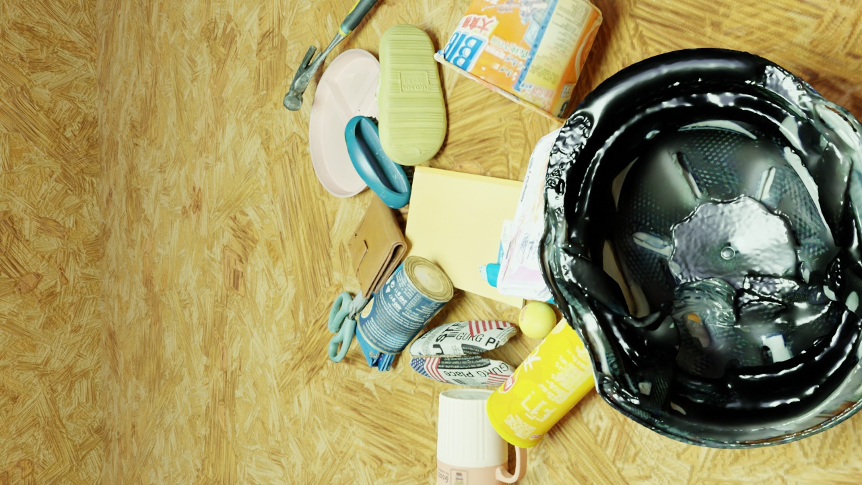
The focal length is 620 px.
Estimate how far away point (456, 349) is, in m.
0.714
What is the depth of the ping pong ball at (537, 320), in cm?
67.1
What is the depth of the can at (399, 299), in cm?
77.7
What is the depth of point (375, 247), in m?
0.866
